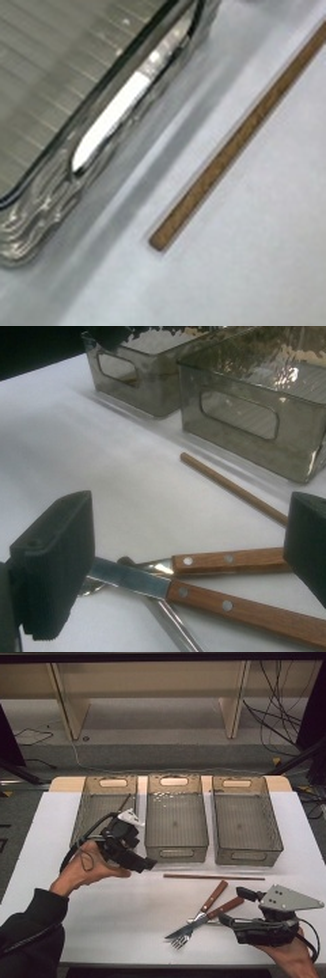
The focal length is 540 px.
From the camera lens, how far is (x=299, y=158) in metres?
0.25

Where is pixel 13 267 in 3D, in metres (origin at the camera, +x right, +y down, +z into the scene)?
(-0.059, 0.041, 0.208)

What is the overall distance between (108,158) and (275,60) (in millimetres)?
99

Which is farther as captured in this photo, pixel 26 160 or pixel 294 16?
pixel 294 16

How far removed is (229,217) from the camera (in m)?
0.23

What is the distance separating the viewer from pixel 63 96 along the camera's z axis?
0.24 m

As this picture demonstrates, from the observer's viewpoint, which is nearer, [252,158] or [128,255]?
[128,255]

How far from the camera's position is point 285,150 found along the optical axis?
0.815ft

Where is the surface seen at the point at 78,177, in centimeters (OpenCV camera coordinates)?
(-3.1, 0.6, 19.5)

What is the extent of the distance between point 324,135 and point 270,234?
0.06m

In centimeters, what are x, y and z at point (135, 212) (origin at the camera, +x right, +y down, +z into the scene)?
(-1.2, 2.1, 22.5)

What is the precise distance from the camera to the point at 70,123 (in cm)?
15.3

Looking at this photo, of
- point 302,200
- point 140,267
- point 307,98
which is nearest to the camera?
point 140,267

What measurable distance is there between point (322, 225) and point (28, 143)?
0.13 metres

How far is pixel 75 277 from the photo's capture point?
0.690 feet

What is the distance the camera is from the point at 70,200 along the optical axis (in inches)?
8.11

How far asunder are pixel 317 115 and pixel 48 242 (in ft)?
0.45

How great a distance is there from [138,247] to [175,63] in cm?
7.8

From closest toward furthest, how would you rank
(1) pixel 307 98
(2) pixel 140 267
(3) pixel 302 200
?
(2) pixel 140 267 < (3) pixel 302 200 < (1) pixel 307 98

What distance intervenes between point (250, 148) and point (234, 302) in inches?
2.75

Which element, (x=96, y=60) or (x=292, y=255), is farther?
(x=96, y=60)

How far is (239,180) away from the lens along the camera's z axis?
0.783 feet

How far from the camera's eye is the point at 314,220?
23.6cm
